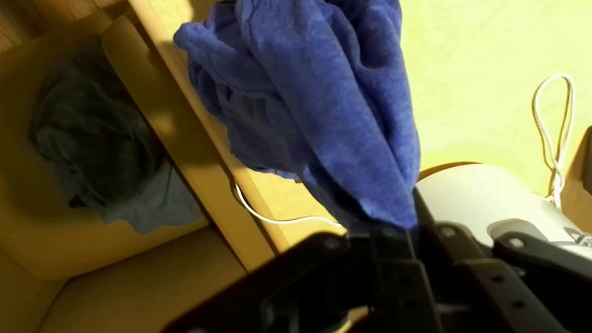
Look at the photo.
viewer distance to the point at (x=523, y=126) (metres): 0.607
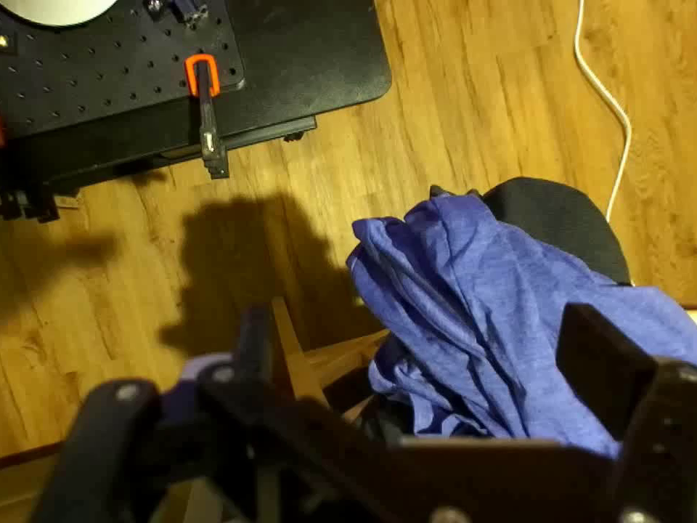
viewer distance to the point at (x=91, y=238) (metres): 1.232
